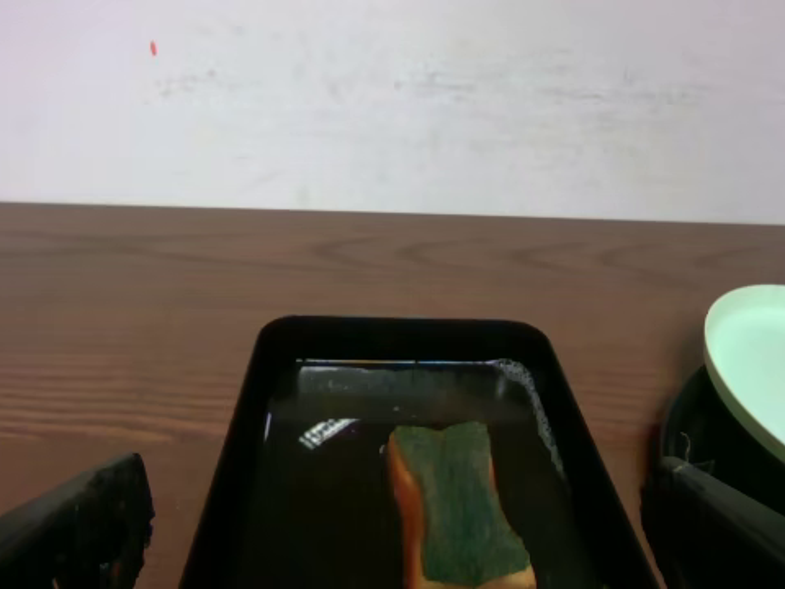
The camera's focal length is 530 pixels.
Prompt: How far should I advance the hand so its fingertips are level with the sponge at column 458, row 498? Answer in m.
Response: 0.112 m.

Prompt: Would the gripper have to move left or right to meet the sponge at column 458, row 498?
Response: Right.

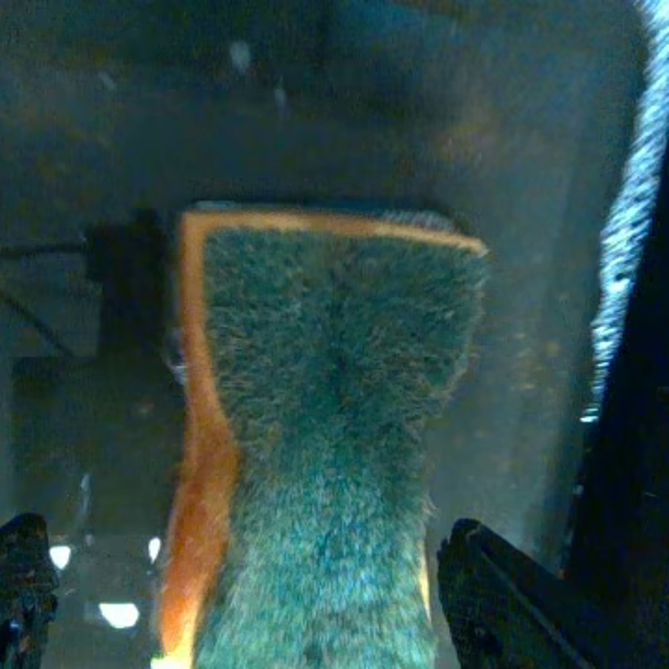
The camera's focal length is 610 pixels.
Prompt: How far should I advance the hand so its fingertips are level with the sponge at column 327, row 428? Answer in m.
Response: 0.018 m.

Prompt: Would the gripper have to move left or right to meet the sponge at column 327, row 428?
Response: Right.

